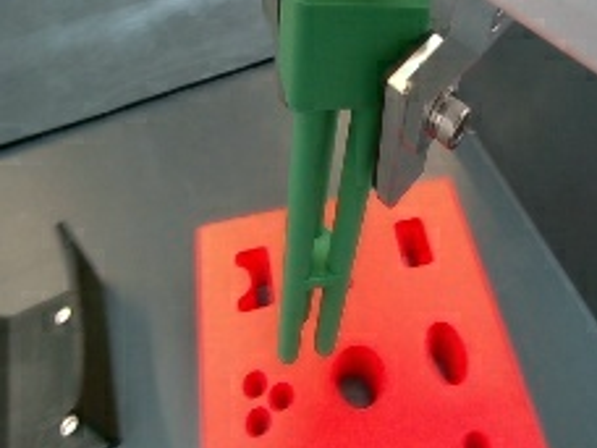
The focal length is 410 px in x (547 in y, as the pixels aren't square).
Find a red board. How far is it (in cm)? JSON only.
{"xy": [451, 433], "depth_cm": 28.1}
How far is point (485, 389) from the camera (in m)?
0.29
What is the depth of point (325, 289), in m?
0.19
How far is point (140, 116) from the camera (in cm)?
47.7
